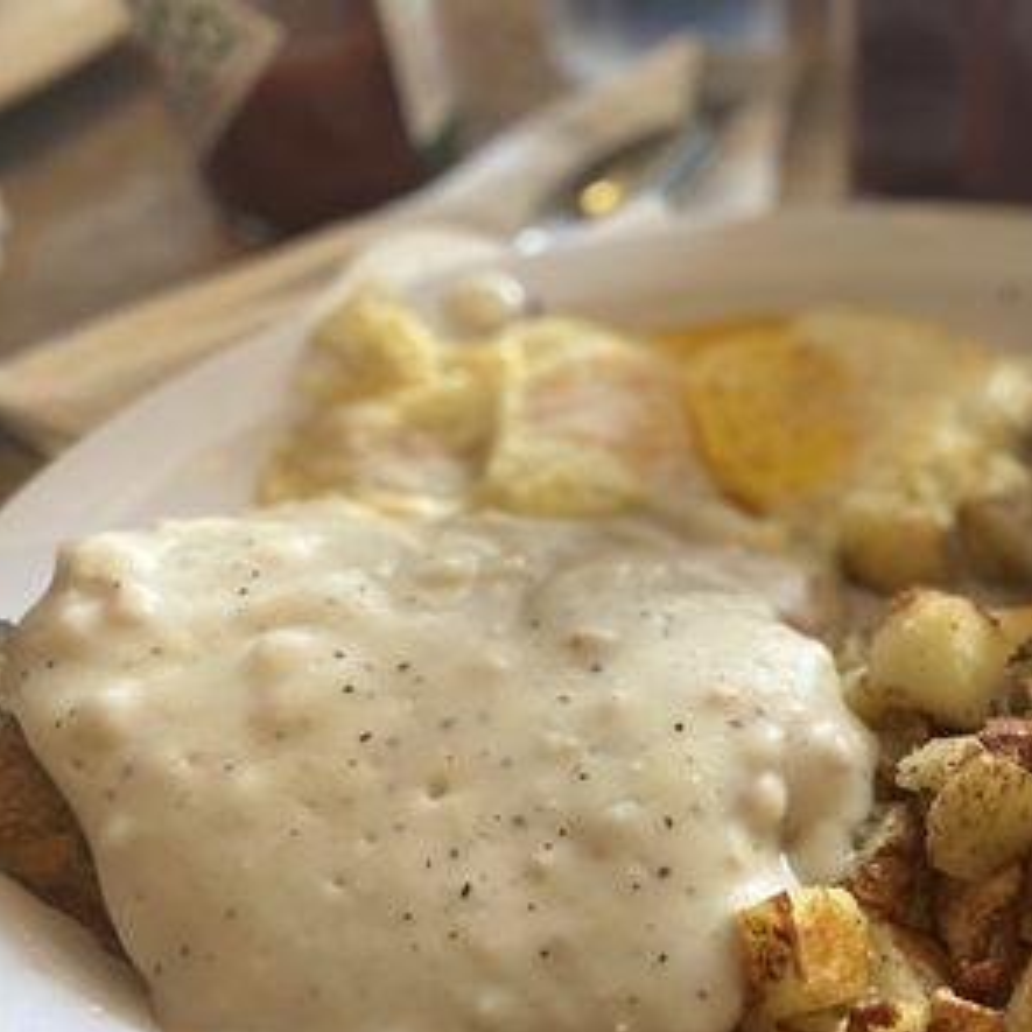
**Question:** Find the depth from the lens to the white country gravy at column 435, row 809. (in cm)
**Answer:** approximately 44.2 centimeters

